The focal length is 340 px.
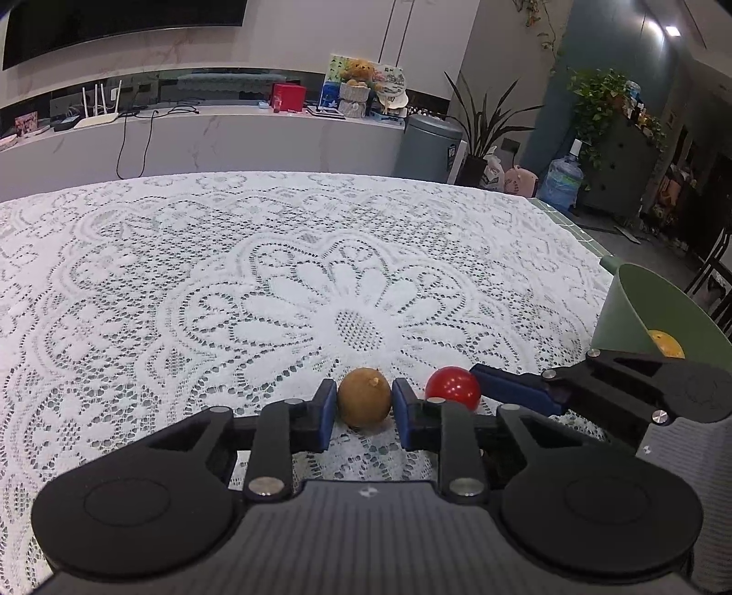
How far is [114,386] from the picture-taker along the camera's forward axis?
139mm

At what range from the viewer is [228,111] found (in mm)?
1153

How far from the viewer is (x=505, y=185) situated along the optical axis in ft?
6.51

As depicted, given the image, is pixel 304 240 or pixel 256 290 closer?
pixel 256 290

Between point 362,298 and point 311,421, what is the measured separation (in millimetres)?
141

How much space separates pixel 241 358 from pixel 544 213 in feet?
1.82

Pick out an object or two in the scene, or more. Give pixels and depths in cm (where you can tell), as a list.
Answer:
- green bowl [641, 311]
- brown kiwi [365, 397]: 13.9 cm

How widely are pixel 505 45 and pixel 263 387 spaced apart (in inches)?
88.36

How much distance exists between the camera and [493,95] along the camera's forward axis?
1.69m

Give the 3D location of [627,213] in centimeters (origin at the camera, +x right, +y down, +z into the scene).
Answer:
(259.8, -92.0, 257.8)

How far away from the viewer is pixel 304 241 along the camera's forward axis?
0.906 feet

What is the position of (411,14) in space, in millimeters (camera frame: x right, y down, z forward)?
(225, -1469, 1241)

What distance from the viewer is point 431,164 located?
136.7 cm

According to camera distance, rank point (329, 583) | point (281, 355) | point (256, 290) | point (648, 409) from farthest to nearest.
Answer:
point (256, 290) → point (281, 355) → point (648, 409) → point (329, 583)

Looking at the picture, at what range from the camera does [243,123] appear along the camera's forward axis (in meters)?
1.16

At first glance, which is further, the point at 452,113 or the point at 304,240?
the point at 452,113

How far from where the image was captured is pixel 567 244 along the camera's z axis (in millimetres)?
445

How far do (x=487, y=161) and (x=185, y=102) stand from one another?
5.377 feet
